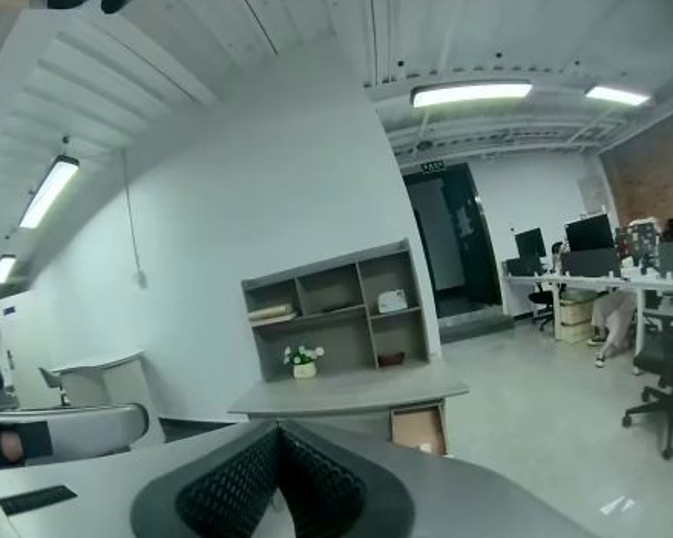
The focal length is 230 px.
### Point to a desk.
column 350, row 396

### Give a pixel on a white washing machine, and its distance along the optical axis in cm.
This image doesn't seem to have a white washing machine in it.

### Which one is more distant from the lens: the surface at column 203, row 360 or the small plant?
Farther: the surface at column 203, row 360

